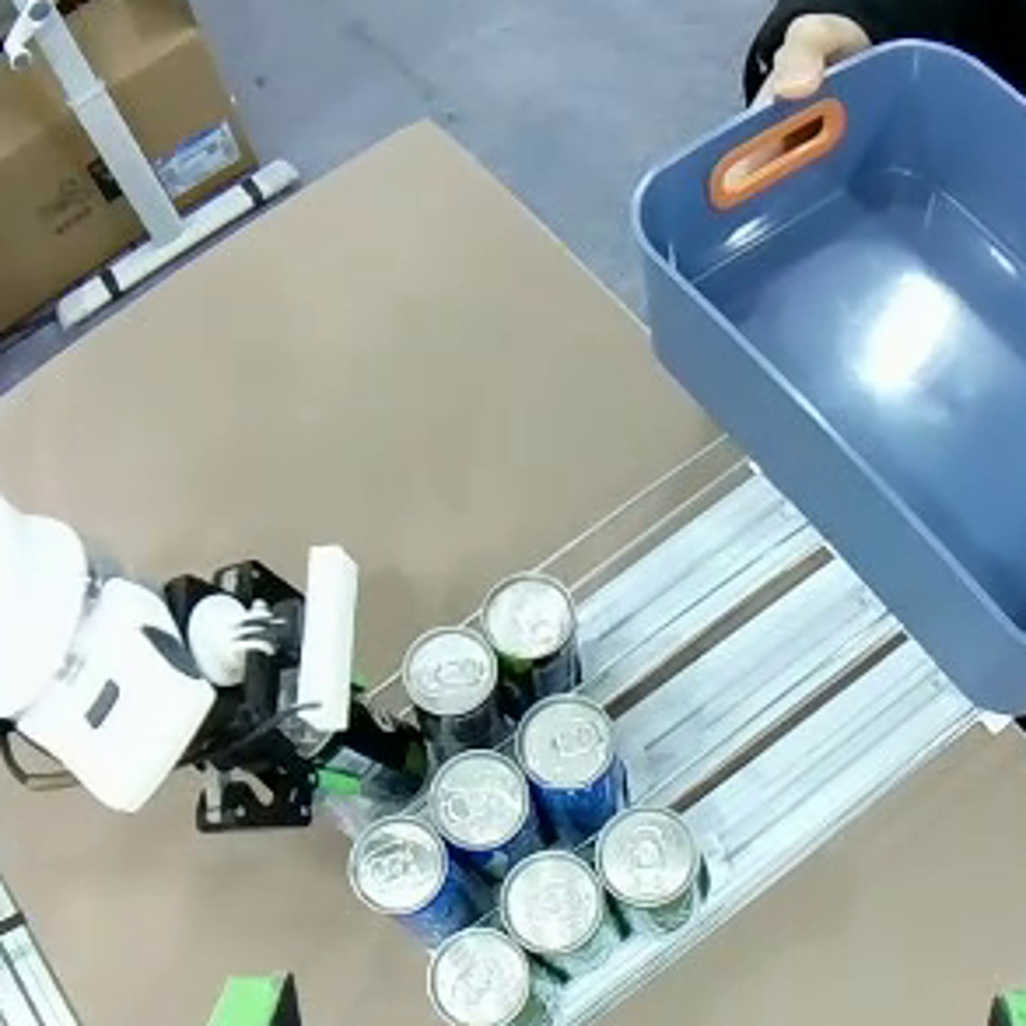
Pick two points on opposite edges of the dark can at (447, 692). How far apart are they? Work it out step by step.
True span ≈ 4.8 cm
Edge pixels: (411, 701), (496, 681)
Apparent span = √((496 - 411)² + (701 - 681)²) = 87 px
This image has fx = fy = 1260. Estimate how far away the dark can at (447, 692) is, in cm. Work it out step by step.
Depth = focal length · true span / apparent span = 1260 · 4.8 / 87 = 69.5 cm
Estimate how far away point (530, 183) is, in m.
2.040
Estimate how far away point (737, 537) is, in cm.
82.5
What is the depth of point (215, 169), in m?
2.049
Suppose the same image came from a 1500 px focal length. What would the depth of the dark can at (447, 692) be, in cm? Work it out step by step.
Depth = focal length · true span / apparent span = 1500 · 4.8 / 87 = 82.8 cm
